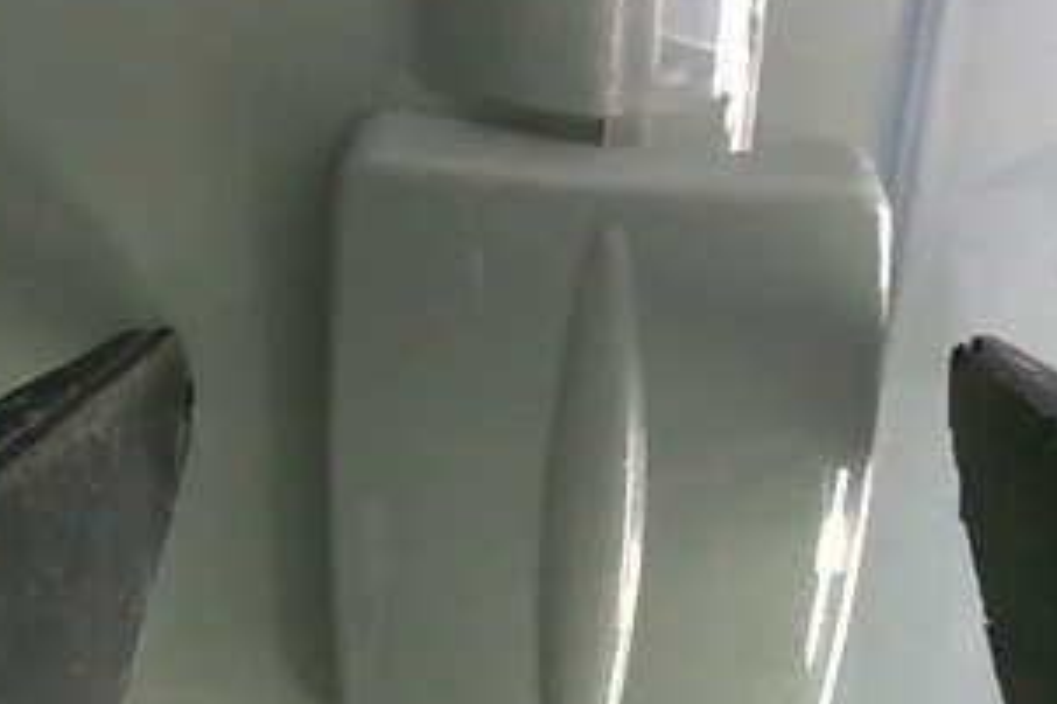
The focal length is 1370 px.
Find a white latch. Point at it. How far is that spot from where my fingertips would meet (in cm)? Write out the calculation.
Where the fingertips would meet: pixel (554, 365), depth ≈ 14.9 cm
White latch: pixel (603, 474), depth ≈ 13.6 cm
Ahead = object depth − fingertip depth = 13.6 − 14.9 = -1.3 cm
Right of the fingertips ≈ 0.5 cm
Down from the fingertips ≈ 0.9 cm
Distance = √(ahead² + right² + down²) = √((-1.3)² + 0.5² + 0.9²) = 1.7 cm
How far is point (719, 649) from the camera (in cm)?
14.6
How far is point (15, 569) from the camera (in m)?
0.106
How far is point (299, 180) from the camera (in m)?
0.137
